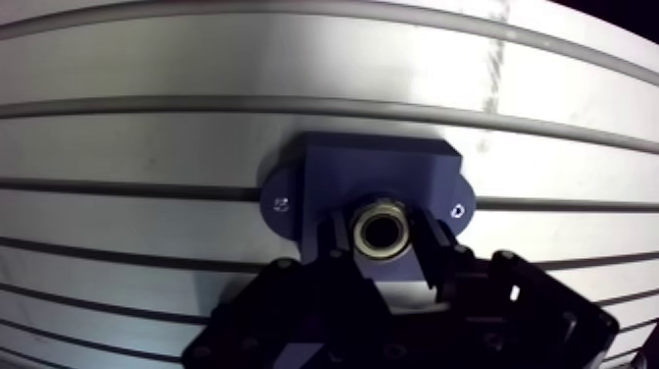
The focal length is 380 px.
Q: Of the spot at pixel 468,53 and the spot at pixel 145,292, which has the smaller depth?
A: The spot at pixel 468,53
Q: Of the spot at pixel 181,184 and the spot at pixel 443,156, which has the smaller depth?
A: The spot at pixel 443,156
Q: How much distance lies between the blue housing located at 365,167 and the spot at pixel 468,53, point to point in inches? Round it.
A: 3 inches
